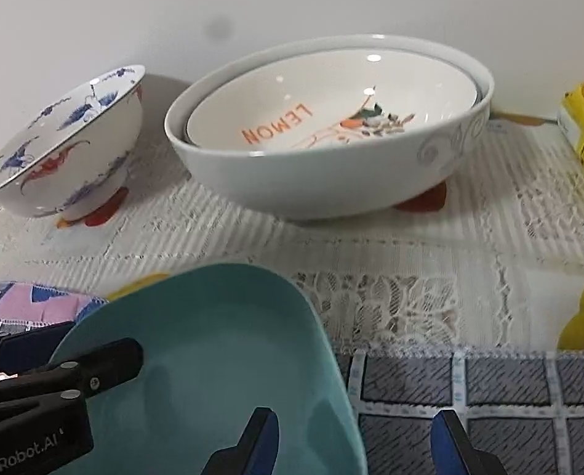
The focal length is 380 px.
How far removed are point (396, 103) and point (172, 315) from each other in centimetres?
21.7

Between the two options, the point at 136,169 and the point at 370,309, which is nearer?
the point at 370,309

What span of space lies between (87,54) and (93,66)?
16 mm

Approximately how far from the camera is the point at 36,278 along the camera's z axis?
0.258m

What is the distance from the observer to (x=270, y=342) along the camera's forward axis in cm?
15.5

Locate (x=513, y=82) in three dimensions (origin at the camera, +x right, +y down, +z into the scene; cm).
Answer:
(18.4, -15.0, 27.6)

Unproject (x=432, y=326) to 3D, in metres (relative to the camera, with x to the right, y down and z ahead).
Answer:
(0.061, 0.037, 0.153)

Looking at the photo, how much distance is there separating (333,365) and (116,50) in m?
0.378

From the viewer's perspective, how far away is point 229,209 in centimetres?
25.0

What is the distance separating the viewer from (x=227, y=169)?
6.71 inches

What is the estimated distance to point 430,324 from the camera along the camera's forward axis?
15.3 cm

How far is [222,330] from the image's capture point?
165 millimetres

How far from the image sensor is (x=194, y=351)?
0.164 metres

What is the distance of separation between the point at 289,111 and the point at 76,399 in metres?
0.256

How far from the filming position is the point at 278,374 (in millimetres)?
147

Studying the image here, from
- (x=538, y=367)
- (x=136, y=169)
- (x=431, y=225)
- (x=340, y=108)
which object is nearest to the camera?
(x=538, y=367)

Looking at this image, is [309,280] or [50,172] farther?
[50,172]

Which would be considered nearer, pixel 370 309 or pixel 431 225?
pixel 370 309

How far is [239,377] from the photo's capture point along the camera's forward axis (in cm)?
15.2

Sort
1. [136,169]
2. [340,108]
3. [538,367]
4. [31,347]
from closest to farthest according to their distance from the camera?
[538,367], [31,347], [340,108], [136,169]

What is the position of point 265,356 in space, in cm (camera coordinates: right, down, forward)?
(-1.2, 4.9, 15.3)

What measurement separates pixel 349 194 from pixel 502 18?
229 millimetres
